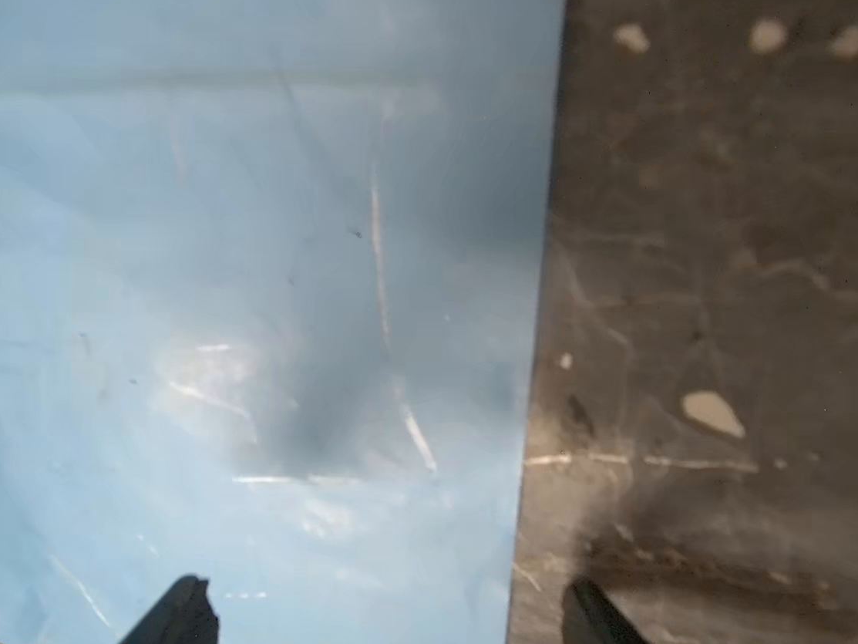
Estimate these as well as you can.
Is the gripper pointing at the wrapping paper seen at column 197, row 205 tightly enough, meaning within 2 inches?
Nope.
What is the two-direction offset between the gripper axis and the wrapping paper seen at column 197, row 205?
1.3 inches left, then 2.5 inches up.
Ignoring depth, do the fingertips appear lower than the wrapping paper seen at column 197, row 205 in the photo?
Yep.
